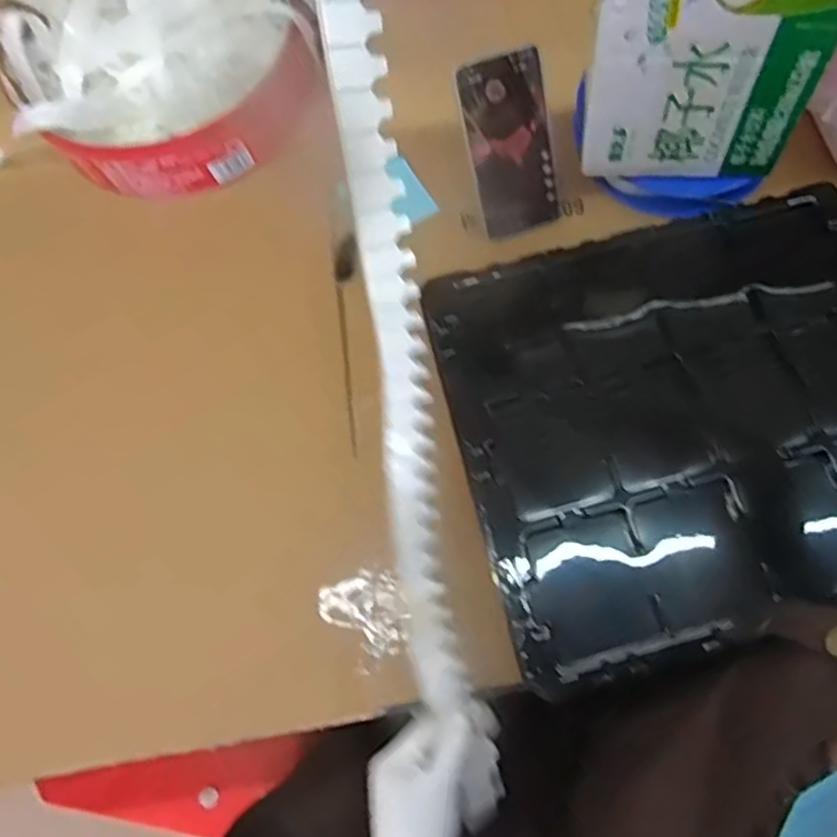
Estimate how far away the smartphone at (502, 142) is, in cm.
63.5
